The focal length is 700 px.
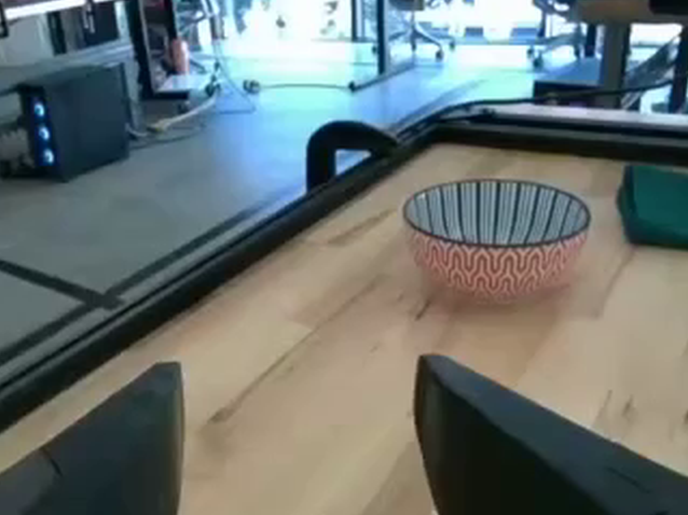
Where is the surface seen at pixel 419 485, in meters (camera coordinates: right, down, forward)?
(0.034, 0.108, 0.337)

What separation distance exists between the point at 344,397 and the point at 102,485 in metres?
0.34

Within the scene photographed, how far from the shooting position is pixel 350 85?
428.7cm

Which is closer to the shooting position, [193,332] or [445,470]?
[445,470]

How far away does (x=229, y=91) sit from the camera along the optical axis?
452.1cm

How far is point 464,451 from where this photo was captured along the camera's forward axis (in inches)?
3.57

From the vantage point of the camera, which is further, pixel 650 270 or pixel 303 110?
pixel 303 110

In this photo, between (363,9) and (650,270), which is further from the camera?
(363,9)

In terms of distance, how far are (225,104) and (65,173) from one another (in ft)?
4.66

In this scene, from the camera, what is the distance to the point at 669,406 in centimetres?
39.2

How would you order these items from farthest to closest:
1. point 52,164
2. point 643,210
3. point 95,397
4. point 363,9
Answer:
1. point 363,9
2. point 52,164
3. point 643,210
4. point 95,397

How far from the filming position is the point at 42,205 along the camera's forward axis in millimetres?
2946

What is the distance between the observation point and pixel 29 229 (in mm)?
2693

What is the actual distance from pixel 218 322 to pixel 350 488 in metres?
0.18

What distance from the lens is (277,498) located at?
32.7 cm

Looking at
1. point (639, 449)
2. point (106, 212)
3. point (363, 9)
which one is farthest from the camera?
point (363, 9)

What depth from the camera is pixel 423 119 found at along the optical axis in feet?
2.81

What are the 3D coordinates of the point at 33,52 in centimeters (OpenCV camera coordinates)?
(-162.8, -108.0, 346.8)

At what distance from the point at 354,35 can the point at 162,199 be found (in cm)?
232.5

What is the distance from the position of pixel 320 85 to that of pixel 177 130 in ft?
3.31

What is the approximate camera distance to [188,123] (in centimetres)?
400.5

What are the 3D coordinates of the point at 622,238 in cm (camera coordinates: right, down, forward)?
(21.2, -1.5, 58.4)

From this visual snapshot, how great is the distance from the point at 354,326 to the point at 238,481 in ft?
0.52
